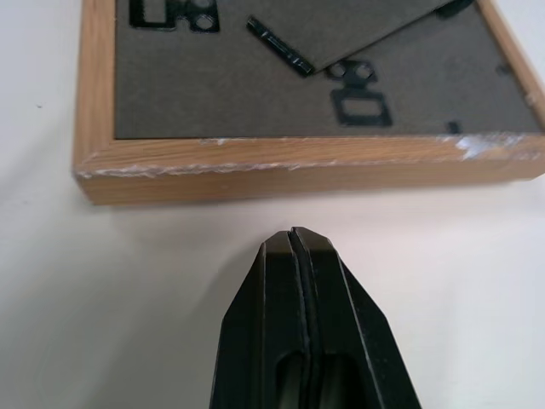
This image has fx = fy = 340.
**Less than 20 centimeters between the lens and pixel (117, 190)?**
yes

